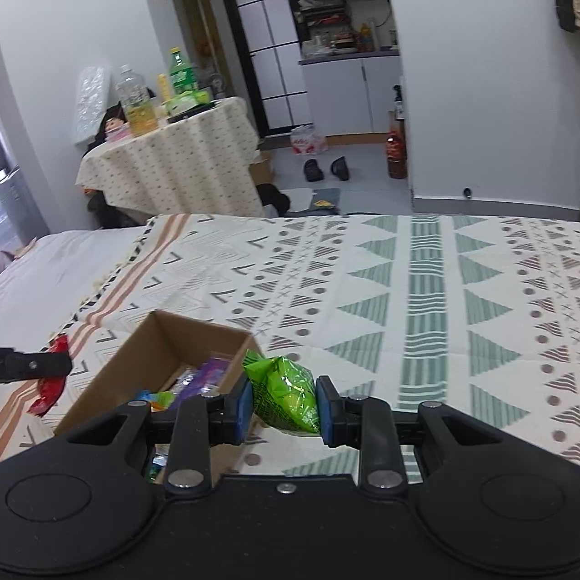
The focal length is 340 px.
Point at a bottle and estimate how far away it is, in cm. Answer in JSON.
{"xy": [131, 89], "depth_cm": 75.3}
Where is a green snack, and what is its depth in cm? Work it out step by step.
Location: (282, 386)
Edge pixels: (276, 357), (285, 430)
Size in the image = sqrt((285 - 276)**2 + (430 - 357)**2) = 74 px
Actual size ~ 3.0 cm
Distance from the camera = focal length * actual size / size in the image = 340 * 3.0 / 74 = 13.8 cm
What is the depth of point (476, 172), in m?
1.347
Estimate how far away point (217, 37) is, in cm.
259.2
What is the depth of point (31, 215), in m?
1.732
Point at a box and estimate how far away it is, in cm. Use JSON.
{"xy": [169, 343], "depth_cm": 42.4}
